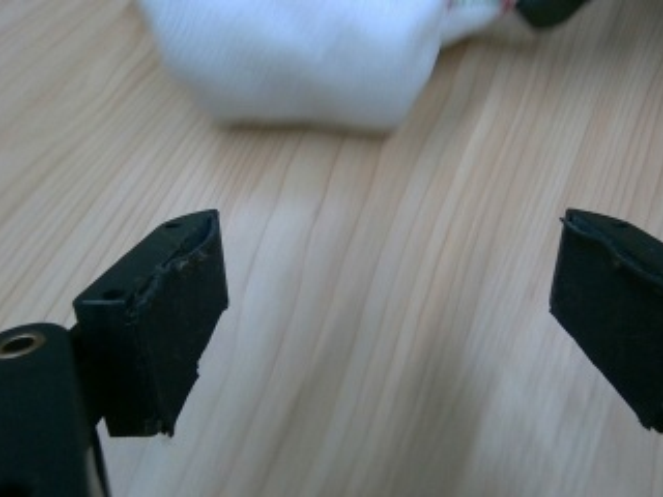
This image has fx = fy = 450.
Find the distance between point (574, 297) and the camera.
about 0.091 meters
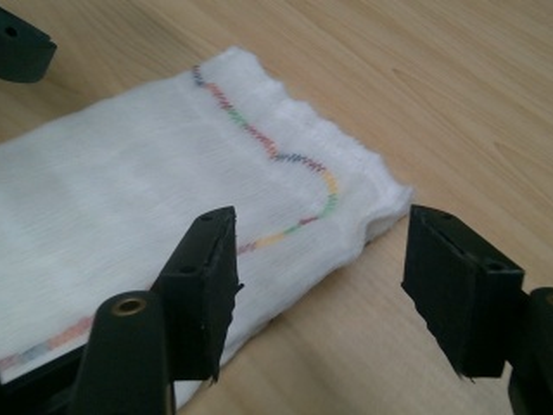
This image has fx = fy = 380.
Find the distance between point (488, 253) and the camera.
about 0.074 meters
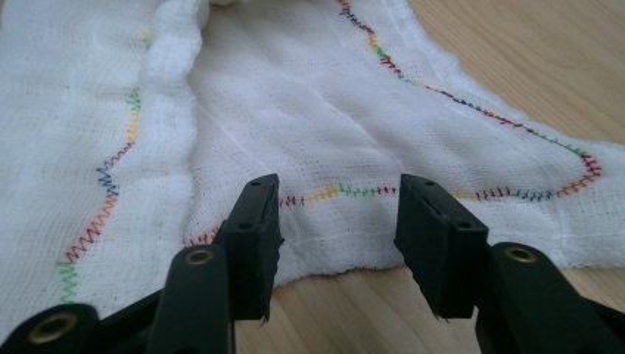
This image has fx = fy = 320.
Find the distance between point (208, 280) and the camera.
about 0.057 meters
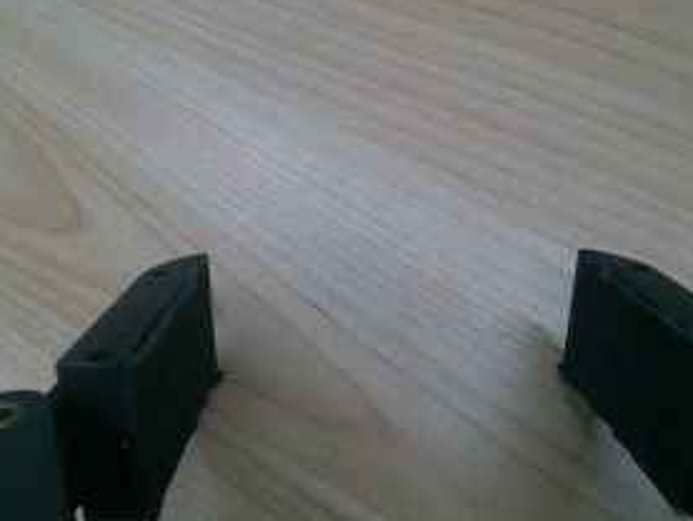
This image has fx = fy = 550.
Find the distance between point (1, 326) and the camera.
about 0.109 meters
